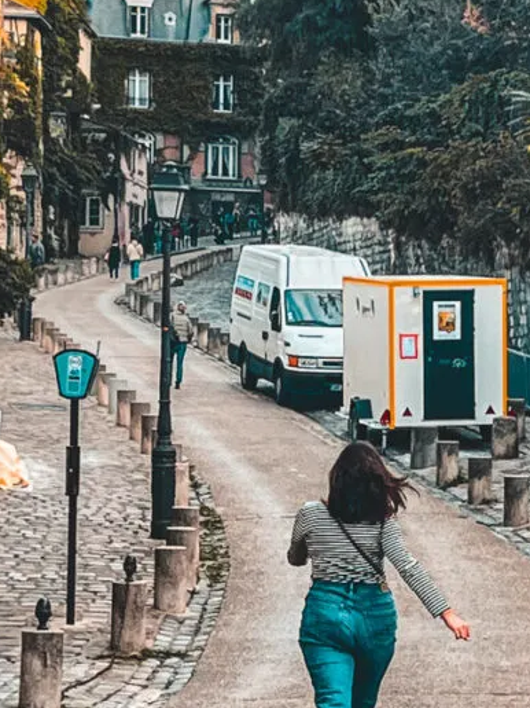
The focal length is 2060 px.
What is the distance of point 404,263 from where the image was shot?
49384mm

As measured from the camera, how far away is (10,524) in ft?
71.8

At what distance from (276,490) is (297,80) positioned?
36486 millimetres

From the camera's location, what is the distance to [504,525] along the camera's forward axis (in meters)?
22.6

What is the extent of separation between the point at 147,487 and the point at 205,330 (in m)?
21.7

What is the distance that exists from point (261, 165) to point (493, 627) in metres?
50.5

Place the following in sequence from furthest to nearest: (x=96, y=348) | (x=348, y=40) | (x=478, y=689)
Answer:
1. (x=348, y=40)
2. (x=96, y=348)
3. (x=478, y=689)

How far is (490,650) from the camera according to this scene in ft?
49.7

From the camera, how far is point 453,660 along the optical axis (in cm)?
1490

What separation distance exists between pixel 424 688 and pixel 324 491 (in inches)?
449

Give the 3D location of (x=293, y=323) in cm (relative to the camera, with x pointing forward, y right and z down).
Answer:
(3529, 48, -52)

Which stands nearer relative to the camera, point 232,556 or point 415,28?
point 232,556

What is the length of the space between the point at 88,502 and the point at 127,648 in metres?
8.67

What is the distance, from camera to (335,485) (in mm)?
8876

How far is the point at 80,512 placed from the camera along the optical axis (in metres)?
23.3

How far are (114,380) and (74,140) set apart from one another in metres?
39.6

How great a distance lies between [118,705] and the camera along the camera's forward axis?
44.7 feet

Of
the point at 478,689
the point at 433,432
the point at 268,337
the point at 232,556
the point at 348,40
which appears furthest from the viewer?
the point at 348,40

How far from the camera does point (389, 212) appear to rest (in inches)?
1861

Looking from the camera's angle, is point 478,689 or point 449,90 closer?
point 478,689

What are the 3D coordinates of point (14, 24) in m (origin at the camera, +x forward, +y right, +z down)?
(67.74, -8.20, -10.79)

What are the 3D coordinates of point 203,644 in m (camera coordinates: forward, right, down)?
(16.26, -0.48, 2.28)

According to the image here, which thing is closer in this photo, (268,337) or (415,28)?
(268,337)
